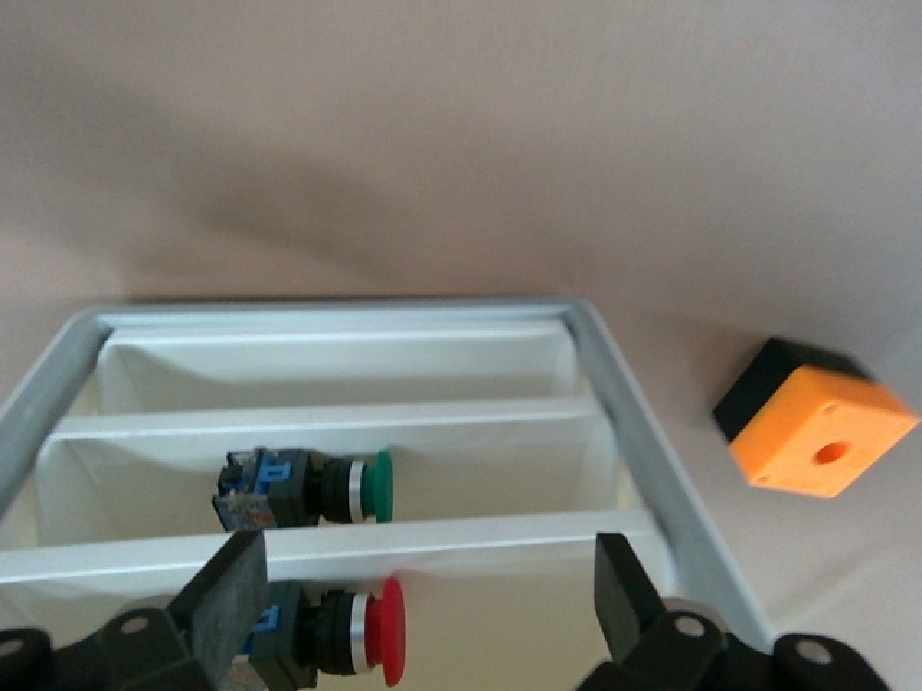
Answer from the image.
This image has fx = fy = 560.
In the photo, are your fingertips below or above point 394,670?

above

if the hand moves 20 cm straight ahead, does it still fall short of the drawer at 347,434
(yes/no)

no

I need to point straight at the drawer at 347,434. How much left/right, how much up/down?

left: 4.4 cm; up: 1.6 cm

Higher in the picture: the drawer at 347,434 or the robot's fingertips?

the drawer at 347,434

